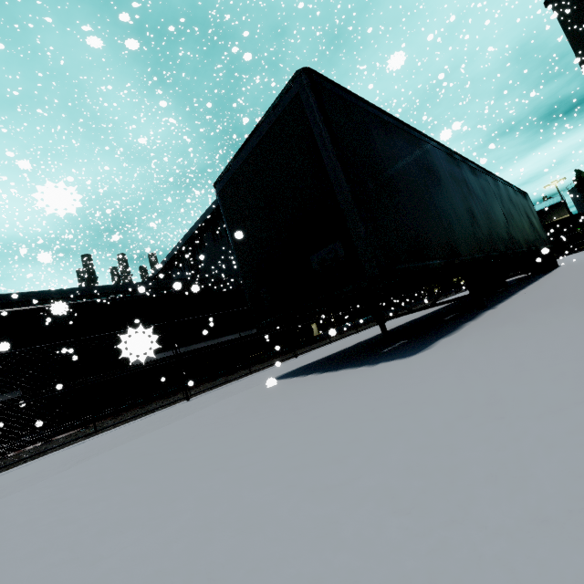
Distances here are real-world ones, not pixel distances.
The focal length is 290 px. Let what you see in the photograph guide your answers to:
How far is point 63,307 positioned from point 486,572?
3188 mm

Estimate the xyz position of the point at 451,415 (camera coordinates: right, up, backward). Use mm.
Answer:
(734, -570, -1347)

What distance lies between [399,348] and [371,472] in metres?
3.02

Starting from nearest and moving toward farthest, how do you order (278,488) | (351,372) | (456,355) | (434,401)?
1. (278,488)
2. (434,401)
3. (456,355)
4. (351,372)

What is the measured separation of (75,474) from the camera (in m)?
2.62

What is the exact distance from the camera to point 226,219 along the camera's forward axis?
5289 mm

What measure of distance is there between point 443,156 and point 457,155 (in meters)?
1.17

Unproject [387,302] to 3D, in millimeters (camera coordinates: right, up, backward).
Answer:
(2292, -252, -7020)

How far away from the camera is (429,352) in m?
2.96

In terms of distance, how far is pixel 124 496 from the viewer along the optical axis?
169cm

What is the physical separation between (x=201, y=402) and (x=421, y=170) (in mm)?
6620

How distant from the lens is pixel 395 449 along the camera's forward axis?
1.22 meters

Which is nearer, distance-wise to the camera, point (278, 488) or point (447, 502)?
point (447, 502)

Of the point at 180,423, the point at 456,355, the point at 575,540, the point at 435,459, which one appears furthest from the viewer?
the point at 180,423

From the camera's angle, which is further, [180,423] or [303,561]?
[180,423]

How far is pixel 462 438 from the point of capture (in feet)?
3.71

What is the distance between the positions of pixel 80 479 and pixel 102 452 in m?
2.65

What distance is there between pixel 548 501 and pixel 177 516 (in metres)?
1.30

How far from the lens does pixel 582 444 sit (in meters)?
0.87

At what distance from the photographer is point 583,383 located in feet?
4.14

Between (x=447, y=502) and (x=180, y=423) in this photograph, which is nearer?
(x=447, y=502)

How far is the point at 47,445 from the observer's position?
6.30 meters

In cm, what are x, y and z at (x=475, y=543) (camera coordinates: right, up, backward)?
(42, -57, -66)
